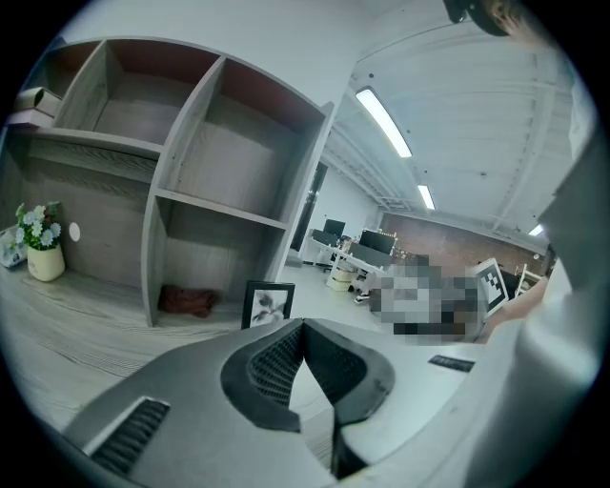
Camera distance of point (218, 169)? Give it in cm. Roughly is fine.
It's 30 centimetres away.

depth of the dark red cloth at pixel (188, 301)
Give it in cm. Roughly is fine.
The dark red cloth at pixel (188, 301) sits about 29 centimetres away.

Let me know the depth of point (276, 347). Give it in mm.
I'd say 70 millimetres.

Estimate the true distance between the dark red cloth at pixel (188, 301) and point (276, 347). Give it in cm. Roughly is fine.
Roughly 36 centimetres in a straight line.

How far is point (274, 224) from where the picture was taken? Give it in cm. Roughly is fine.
29 centimetres, roughly.

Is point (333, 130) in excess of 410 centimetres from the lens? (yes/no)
no

